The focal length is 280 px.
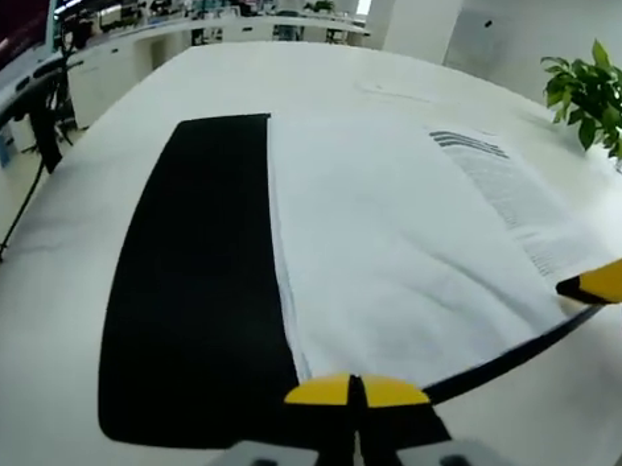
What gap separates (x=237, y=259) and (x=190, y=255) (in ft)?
0.103

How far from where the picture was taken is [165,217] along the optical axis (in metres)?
0.185

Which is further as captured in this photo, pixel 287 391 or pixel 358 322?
pixel 358 322

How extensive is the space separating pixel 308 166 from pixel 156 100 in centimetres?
31.8

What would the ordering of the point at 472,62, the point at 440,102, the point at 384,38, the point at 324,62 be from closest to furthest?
the point at 440,102
the point at 324,62
the point at 384,38
the point at 472,62

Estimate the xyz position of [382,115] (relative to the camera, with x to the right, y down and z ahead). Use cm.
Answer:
(8.9, -15.5, 33.3)

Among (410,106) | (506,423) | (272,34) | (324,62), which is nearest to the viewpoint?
(506,423)

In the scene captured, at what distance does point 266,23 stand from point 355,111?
2053 mm

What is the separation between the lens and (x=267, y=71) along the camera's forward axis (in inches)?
18.28

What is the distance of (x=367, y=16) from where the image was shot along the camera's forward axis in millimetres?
2340

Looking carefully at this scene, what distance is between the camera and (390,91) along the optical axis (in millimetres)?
440

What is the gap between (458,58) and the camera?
102.26 inches

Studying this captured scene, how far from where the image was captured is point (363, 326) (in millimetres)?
133

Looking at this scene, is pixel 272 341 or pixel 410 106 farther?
pixel 410 106

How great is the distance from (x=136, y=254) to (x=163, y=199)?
0.054m

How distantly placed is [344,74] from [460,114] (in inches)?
9.39

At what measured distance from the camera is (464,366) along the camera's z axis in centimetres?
11.5

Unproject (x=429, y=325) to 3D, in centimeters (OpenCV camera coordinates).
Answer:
(6.3, 5.0, 13.3)

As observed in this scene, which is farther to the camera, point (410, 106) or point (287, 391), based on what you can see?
point (410, 106)

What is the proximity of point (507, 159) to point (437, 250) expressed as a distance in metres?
0.247

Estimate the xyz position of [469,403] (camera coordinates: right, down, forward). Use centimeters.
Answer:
(7.9, 8.9, 10.6)

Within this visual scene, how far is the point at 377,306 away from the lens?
14.2 centimetres

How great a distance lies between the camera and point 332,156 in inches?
9.70
